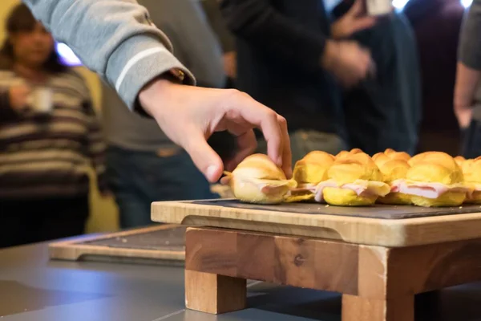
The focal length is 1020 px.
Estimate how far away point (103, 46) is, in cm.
118.0
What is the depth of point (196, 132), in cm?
111.9
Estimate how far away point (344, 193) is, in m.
1.06
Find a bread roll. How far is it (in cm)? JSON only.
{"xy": [352, 182], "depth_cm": 106.3}
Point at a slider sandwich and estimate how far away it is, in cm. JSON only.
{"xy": [433, 180], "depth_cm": 106.2}
